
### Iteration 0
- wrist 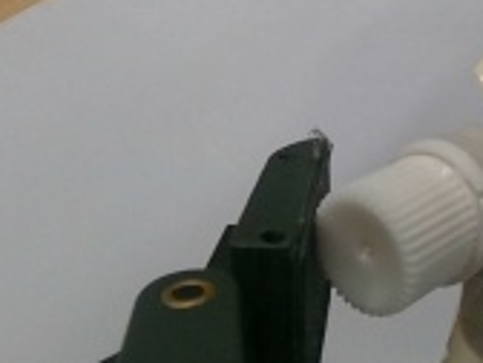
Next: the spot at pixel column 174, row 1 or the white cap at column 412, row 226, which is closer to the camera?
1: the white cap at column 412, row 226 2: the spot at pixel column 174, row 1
1: the white cap at column 412, row 226
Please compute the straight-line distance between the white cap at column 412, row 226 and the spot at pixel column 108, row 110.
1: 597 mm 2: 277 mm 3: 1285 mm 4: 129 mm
2: 277 mm

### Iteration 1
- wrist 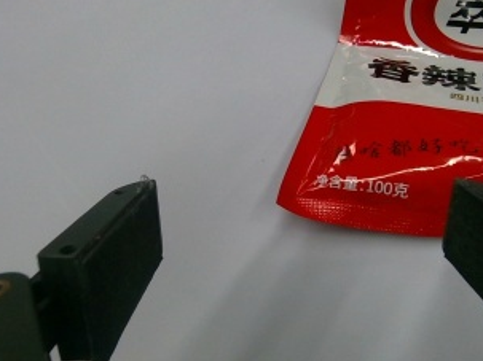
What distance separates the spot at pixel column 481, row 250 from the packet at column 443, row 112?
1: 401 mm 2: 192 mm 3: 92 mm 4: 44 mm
3: 92 mm
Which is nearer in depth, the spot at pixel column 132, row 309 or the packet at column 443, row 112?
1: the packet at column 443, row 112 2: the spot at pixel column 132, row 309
2: the spot at pixel column 132, row 309

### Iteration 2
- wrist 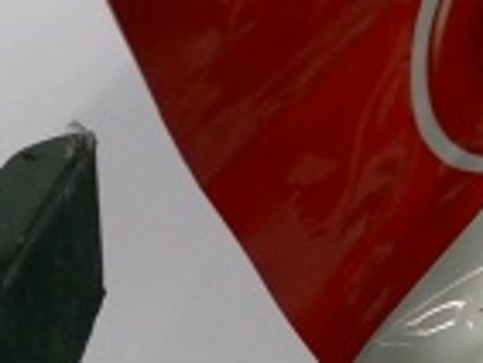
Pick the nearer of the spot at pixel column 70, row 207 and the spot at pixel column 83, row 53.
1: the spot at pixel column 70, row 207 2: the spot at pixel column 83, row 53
1: the spot at pixel column 70, row 207

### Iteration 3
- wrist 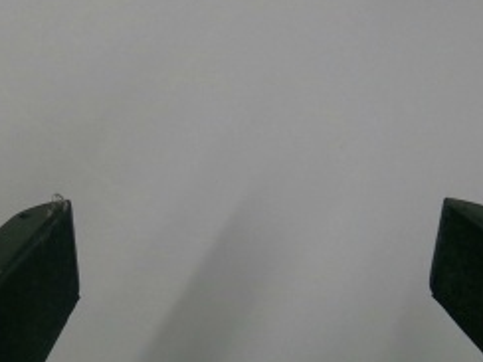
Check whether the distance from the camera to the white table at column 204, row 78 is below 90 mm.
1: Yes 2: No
2: No
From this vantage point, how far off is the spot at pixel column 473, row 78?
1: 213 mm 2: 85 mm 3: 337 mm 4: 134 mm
1: 213 mm
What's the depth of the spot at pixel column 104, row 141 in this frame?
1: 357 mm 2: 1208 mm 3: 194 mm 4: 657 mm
3: 194 mm
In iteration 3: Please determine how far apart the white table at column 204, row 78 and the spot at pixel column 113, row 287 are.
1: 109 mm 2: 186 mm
1: 109 mm
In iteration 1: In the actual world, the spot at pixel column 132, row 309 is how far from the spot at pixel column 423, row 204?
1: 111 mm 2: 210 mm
1: 111 mm
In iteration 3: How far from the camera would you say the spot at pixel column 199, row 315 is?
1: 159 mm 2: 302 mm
1: 159 mm
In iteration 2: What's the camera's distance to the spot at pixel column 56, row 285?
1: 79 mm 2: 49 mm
1: 79 mm
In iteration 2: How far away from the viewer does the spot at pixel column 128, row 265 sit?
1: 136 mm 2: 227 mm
2: 227 mm
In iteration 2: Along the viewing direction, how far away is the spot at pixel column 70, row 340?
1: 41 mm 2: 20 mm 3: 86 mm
3: 86 mm
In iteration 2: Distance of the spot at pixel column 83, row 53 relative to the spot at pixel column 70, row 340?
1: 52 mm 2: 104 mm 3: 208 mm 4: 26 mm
3: 208 mm
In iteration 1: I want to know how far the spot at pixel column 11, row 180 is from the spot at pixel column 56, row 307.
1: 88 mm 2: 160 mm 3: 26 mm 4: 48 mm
2: 160 mm
